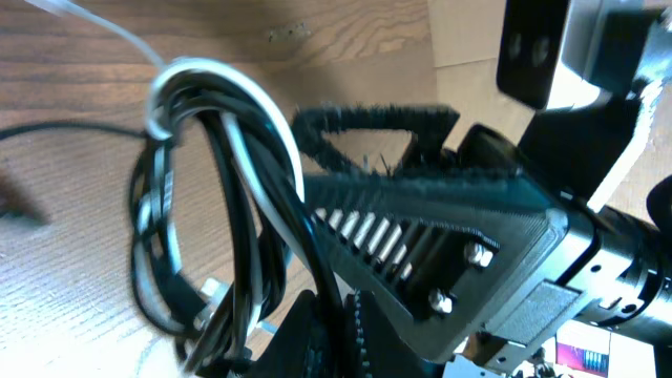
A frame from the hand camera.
In this photo, of pixel (16, 330) and pixel (292, 280), the more distant one is pixel (292, 280).
The depth of pixel (81, 64) is 24.6 centimeters.
The distance from the camera to pixel (297, 78) comes out to 43.5 centimeters.
The estimated depth of pixel (234, 145) from the camera is 8.6 centimeters.
Straight-line distance, pixel (81, 64) to pixel (16, 330): 18.7 centimeters.
